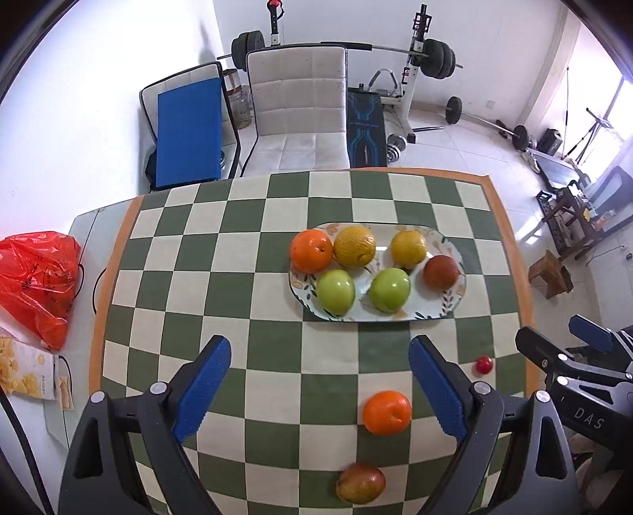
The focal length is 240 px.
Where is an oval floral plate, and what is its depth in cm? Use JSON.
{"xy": [425, 303], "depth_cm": 34.3}
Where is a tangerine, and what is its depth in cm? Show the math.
Location: (311, 247)
Endpoints: (291, 261), (330, 241)
Span in the image = √((330 - 291)² + (261 - 241)²) = 44 px
Actual span ≈ 6.1 cm
Distance = focal length · actual span / span in the image = 240 · 6.1 / 44 = 33.3 cm
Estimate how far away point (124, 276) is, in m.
0.381
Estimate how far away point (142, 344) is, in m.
0.329
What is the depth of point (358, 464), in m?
0.245
